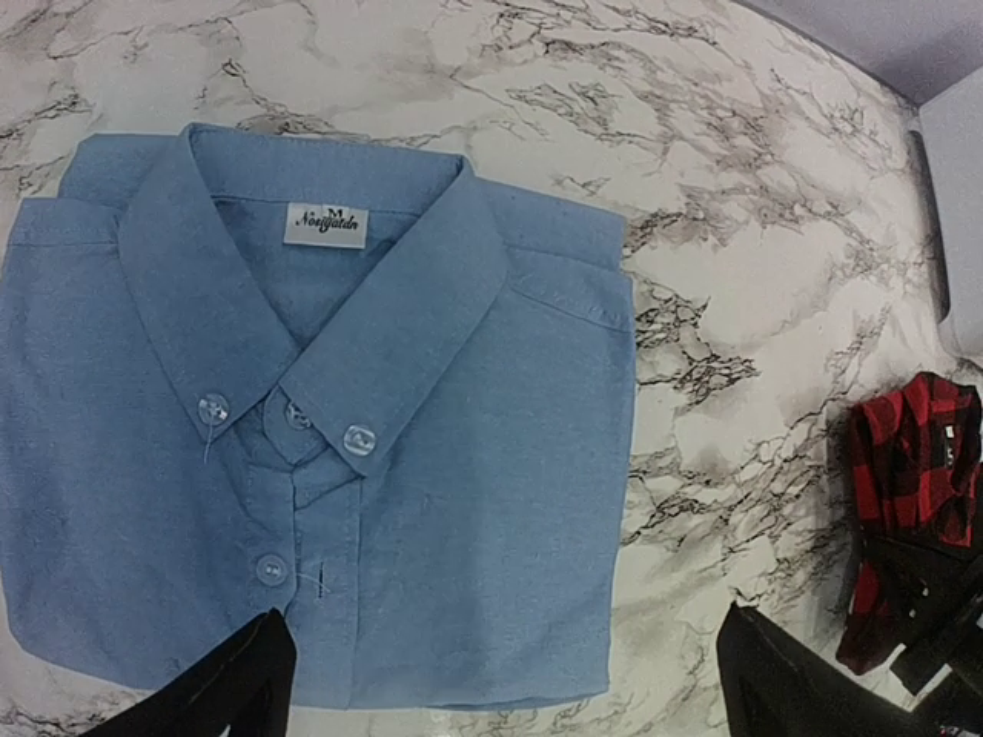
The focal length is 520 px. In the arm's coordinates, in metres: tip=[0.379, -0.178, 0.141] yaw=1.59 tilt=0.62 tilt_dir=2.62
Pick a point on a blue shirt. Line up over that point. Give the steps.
Blue shirt: at (366, 441)
Where the gripper would land: (415, 542)
Offset right in the image ≈ -0.018 m
Offset up in the image ≈ 0.039 m
Image right, in the arm's axes = (cos(yaw), sin(yaw)) = (cos(1.59), sin(1.59)) = (-0.019, 1.000)
Image up, in the arm's axes = (-sin(yaw), cos(yaw)) = (-1.000, -0.019)
Move = offset right · image right + offset up · image up = -0.018 · (-0.019, 1.000) + 0.039 · (-1.000, -0.019) = (-0.039, -0.019) m
Target = tip + move = (0.379, -0.178) + (-0.039, -0.019) = (0.340, -0.197) m
Length of the move = √((-0.039)² + (-0.019)²) = 0.043 m
Lined up already (within 0.02 m)? 0.043 ≥ 0.02, so no
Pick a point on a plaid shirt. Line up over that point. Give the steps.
Plaid shirt: at (913, 441)
Where the gripper would land: (415, 542)
Offset right in the image ≈ 0.337 m
Offset up in the image ≈ 0.021 m
Image right, in the arm's axes = (cos(yaw), sin(yaw)) = (cos(1.59), sin(1.59)) = (-0.019, 1.000)
Image up, in the arm's axes = (-sin(yaw), cos(yaw)) = (-1.000, -0.019)
Move = offset right · image right + offset up · image up = 0.337 · (-0.019, 1.000) + 0.021 · (-1.000, -0.019) = (-0.027, 0.337) m
Target = tip + move = (0.379, -0.178) + (-0.027, 0.337) = (0.352, 0.159) m
Length of the move = √((-0.027)² + 0.337²) = 0.338 m
Lined up already (within 0.02 m)? 0.338 ≥ 0.02, so no
